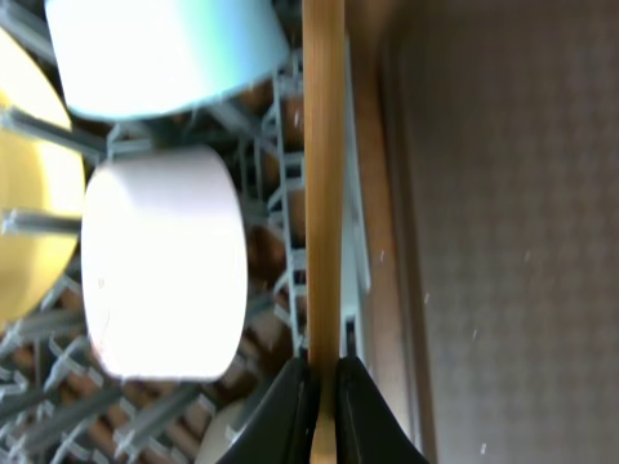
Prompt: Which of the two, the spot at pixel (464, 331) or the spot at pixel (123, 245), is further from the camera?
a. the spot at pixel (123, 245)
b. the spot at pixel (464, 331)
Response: b. the spot at pixel (464, 331)

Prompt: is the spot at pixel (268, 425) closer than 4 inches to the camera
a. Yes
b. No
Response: a. Yes

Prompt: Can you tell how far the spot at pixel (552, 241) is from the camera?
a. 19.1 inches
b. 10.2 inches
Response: b. 10.2 inches

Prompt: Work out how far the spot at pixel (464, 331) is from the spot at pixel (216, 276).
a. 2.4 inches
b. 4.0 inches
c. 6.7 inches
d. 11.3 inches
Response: c. 6.7 inches

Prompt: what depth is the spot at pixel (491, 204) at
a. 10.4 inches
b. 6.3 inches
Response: a. 10.4 inches

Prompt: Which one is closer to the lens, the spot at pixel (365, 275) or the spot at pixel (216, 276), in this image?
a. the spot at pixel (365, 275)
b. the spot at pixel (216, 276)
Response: b. the spot at pixel (216, 276)

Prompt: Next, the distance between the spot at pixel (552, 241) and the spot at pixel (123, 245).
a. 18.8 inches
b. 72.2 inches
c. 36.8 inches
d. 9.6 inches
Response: d. 9.6 inches

